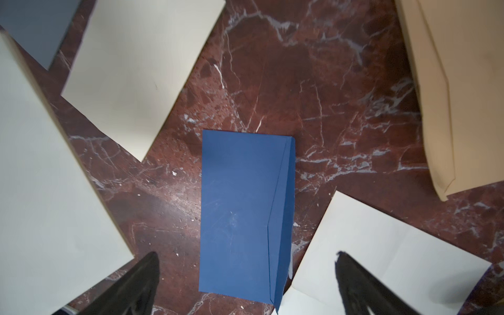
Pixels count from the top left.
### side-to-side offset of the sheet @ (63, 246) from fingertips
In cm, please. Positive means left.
13.0

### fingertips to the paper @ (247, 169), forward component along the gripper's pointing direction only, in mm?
132

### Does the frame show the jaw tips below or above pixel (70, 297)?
above

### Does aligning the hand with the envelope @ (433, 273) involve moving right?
yep

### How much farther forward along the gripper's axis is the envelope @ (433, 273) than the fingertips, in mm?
69

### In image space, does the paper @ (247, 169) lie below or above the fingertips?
above

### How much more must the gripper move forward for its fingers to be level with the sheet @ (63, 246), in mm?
22

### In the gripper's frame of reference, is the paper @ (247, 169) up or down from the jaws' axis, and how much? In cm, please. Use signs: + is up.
-2.4

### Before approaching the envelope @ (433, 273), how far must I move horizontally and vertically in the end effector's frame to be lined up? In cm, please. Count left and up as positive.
-22.0, -11.9

